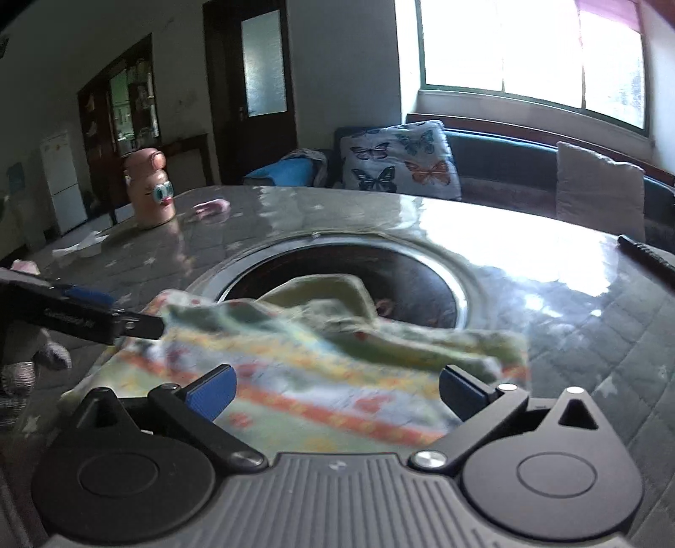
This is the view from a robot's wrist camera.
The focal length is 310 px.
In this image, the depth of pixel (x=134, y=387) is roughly 0.17 m.
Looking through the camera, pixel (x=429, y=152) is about 1.47 m away.
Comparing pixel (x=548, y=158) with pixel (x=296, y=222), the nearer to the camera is pixel (x=296, y=222).
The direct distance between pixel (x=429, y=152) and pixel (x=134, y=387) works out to 1.64 m.
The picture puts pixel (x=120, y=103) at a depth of 2.83 m.
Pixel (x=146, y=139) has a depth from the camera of 2.35 m.
